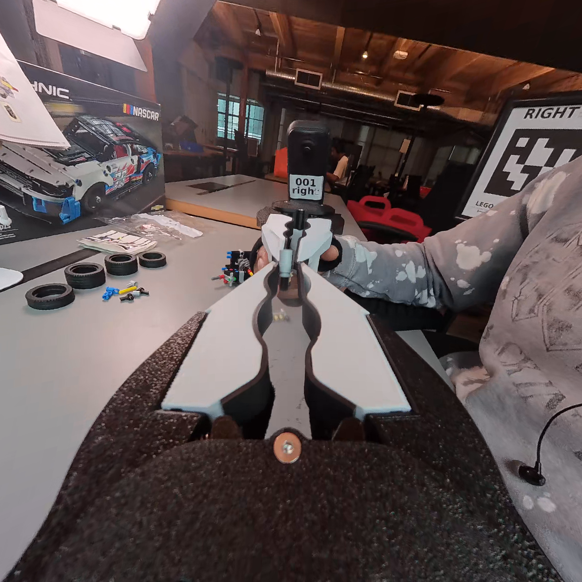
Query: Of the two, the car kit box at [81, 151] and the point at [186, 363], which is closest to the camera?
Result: the point at [186, 363]
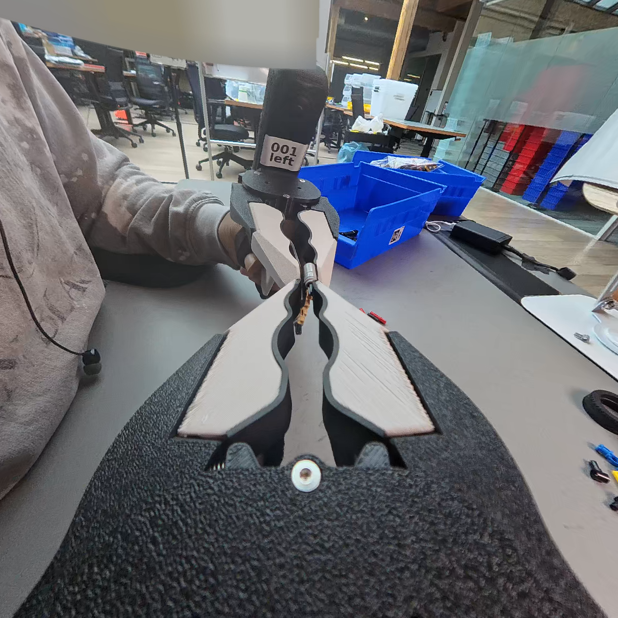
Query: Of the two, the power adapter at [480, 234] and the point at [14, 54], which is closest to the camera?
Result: the point at [14, 54]
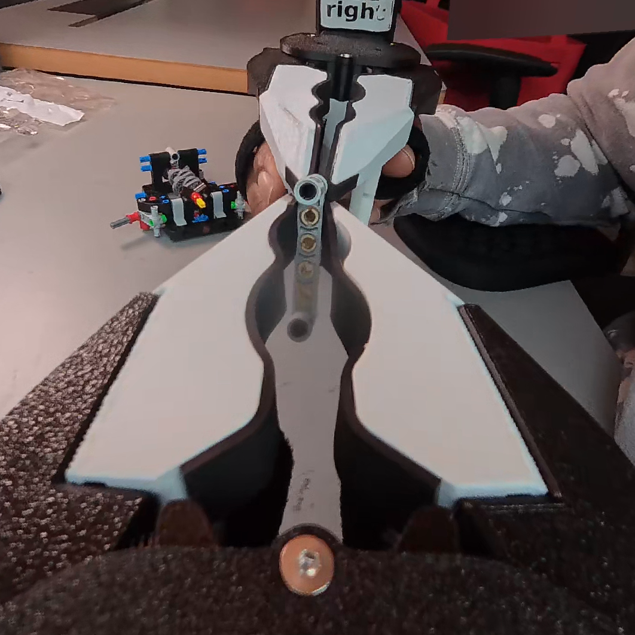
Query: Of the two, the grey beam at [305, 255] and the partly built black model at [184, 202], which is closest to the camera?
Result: the grey beam
